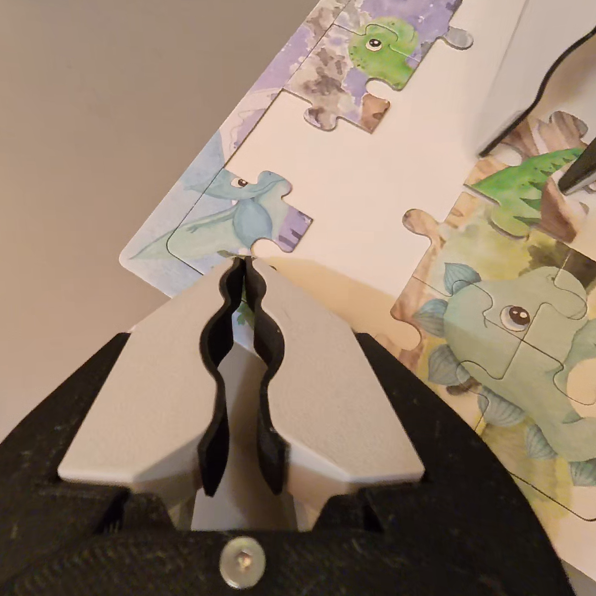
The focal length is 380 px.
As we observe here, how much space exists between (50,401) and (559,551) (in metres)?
0.17

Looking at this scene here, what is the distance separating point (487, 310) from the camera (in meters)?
0.16

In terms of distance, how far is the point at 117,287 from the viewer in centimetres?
15.1

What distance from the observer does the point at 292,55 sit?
0.19m

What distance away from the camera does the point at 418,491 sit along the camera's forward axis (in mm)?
66

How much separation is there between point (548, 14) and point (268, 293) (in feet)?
0.41

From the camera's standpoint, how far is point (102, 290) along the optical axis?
0.15 m

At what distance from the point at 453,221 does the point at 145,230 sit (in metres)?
0.13

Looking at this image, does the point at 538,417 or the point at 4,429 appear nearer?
the point at 4,429

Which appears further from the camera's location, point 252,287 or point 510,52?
point 510,52

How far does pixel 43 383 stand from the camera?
138 millimetres

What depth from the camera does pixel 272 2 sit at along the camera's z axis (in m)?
0.20

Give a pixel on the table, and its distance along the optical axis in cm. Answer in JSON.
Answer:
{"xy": [15, 65], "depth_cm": 17.4}

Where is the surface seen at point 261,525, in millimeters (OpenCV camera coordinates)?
(-14, 80, 134)

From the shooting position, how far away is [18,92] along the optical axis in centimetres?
17.0

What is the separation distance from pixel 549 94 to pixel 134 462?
22.7cm

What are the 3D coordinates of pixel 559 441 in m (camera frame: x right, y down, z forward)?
(0.092, 0.052, 0.153)
